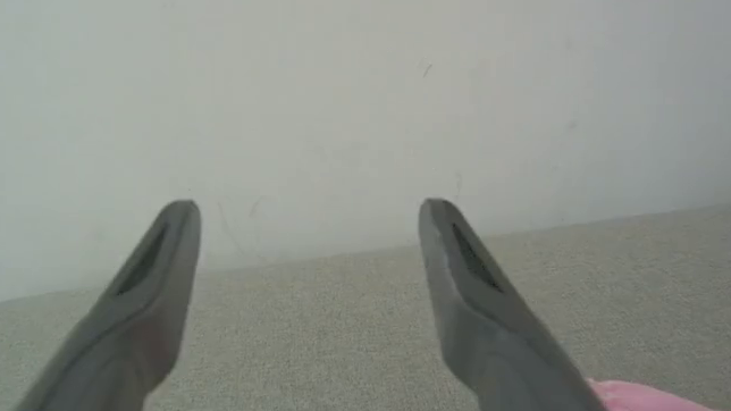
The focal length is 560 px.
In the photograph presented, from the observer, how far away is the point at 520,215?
656mm

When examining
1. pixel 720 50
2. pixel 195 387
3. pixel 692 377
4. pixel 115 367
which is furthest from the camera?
pixel 720 50

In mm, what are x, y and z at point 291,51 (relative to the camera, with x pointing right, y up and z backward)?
(-76, 156, -553)

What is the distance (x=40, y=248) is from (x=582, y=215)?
0.63 meters

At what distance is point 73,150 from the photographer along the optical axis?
1.890 ft

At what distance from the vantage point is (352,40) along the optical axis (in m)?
0.56

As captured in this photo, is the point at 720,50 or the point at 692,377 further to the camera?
the point at 720,50

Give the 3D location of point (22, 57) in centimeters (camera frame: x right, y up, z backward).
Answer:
(-34.8, 15.0, -53.1)

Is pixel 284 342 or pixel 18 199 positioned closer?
pixel 284 342

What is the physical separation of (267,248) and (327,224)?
0.08m

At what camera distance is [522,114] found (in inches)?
23.79

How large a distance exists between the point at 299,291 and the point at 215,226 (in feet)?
0.74

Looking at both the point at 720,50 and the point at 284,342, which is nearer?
the point at 284,342

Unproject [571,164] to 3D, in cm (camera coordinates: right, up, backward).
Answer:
(22.9, 4.7, -63.4)

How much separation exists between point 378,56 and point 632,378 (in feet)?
1.24

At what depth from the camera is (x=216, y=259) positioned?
0.65 m

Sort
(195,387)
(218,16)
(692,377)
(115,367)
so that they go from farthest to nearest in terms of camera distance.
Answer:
(218,16)
(195,387)
(692,377)
(115,367)

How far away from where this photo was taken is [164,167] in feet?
1.95

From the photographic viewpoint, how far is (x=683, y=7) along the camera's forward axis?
1.869 feet

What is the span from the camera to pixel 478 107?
59.7 cm

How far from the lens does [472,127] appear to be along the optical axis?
0.60 meters

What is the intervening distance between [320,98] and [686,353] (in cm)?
39.3

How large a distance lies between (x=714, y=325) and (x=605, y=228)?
5.79 inches
